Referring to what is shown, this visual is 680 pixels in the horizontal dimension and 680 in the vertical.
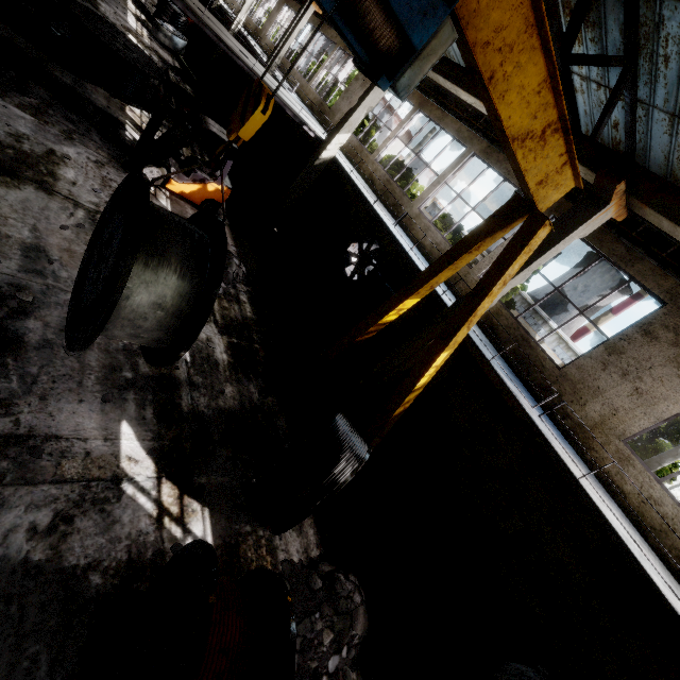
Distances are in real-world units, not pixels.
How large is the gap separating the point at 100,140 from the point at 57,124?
1.05 metres

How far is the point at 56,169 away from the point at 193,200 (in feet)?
12.2

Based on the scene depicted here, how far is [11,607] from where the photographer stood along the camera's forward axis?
330cm

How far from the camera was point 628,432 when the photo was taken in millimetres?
7641

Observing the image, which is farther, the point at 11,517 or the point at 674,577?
the point at 674,577

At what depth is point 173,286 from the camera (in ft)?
11.7

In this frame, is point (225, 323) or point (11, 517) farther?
point (225, 323)

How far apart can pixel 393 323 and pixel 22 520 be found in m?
10.7

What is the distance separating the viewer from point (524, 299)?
2035 inches

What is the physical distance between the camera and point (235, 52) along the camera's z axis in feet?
36.2

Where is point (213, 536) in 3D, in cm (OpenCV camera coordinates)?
(-189, 291, 505)

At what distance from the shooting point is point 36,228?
6.27 meters

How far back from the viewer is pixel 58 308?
5.60 meters

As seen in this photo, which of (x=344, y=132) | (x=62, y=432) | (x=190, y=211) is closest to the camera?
(x=62, y=432)

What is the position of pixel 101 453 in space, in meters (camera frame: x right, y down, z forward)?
(-3.30, 1.56, 4.70)

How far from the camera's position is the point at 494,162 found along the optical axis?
11.5m

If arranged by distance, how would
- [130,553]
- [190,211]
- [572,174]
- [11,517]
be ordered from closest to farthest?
[11,517]
[130,553]
[572,174]
[190,211]

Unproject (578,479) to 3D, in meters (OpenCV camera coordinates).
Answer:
(4.26, 2.50, 6.07)

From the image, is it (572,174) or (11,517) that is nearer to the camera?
(11,517)

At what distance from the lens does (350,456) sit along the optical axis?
521 centimetres

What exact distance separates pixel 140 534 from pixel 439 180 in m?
13.5

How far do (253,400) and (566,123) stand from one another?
23.1ft

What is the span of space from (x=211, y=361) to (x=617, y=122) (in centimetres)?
1095
